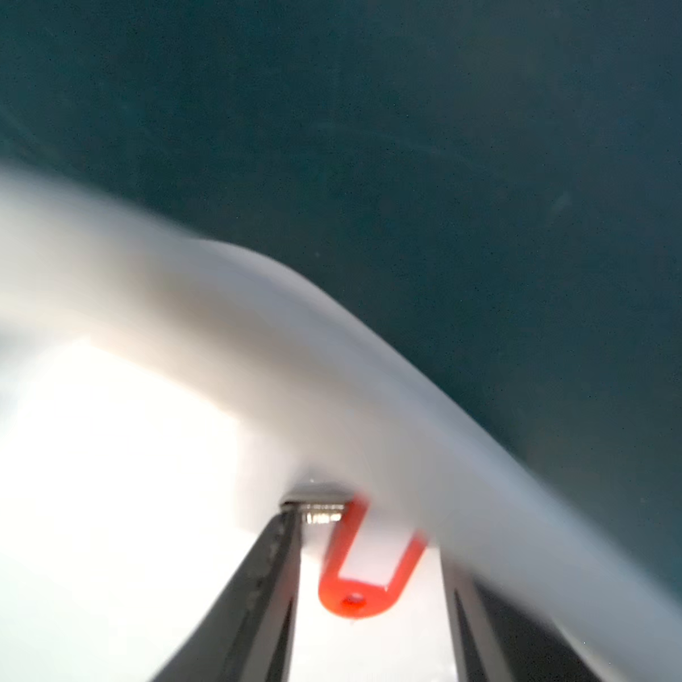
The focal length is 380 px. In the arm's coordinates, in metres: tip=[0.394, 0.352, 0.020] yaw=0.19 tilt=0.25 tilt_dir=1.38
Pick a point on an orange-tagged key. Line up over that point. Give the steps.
Orange-tagged key: at (369, 570)
Where the gripper would land: (362, 550)
Offset right in the image: about 0.001 m
Offset up in the image: about -0.003 m
Image right, in the arm's axes = (cos(yaw), sin(yaw)) = (cos(0.19), sin(0.19)) = (0.982, 0.189)
Image up, in the arm's axes = (-sin(yaw), cos(yaw)) = (-0.189, 0.982)
Move = offset right * image right + offset up * image up = 0.001 * (0.982, 0.189) + (-0.003) * (-0.189, 0.982) = (0.002, -0.003) m
Goal = tip + move = (0.394, 0.352) + (0.002, -0.003) = (0.396, 0.349) m
Distance to move = sqrt(0.002^2 + (-0.003)^2) = 0.004 m
Lined up already (within 0.02 m)? 0.004 < 0.02, so yes
